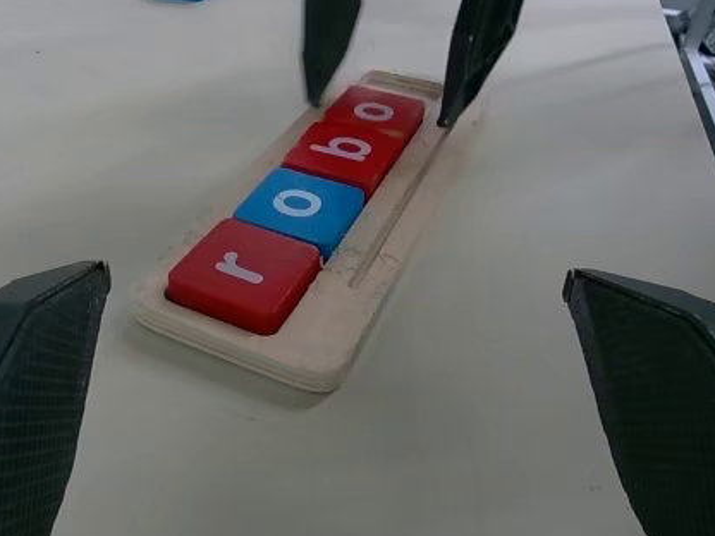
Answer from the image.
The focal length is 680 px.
The photo places the spot at pixel (x=375, y=253) at a depth of 19.9 cm.
The spot at pixel (x=368, y=504) sits 14.4 cm from the camera.
Along the camera's viewing axis, the spot at pixel (x=645, y=66) is 34.1 cm out.
Along the camera's viewing axis, the spot at pixel (x=688, y=382) is 7.7 cm out.
From where the picture was taken, the spot at pixel (x=172, y=351) is about 17.3 cm away.
